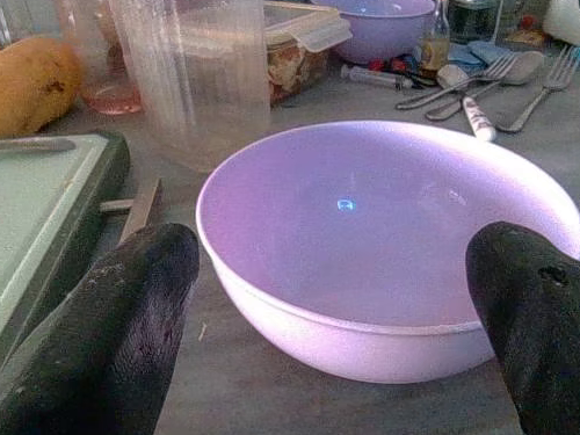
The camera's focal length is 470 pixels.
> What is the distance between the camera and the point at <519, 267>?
Around 3.1in.
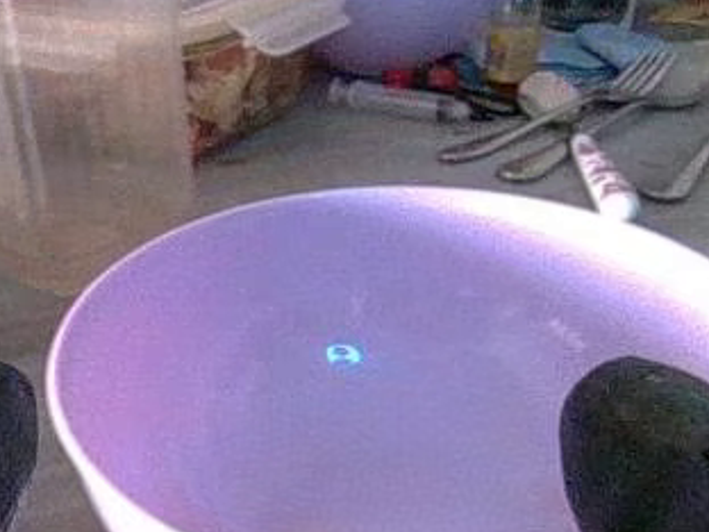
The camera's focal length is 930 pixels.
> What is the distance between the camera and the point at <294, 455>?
Around 8.5in.
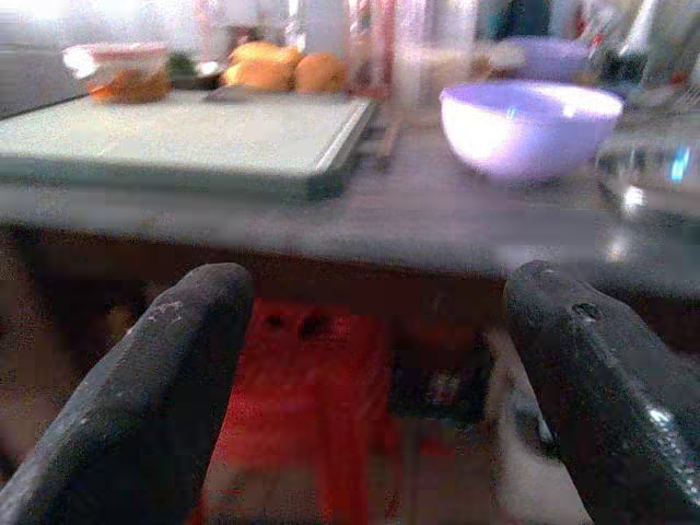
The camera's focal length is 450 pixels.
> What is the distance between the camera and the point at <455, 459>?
Around 36.2in.
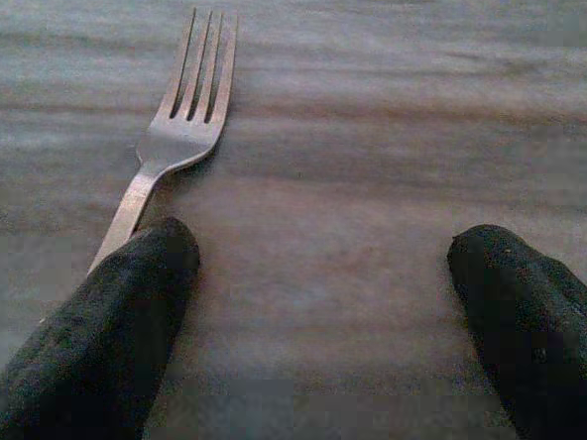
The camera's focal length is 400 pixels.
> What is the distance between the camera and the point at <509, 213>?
Around 4.2in.
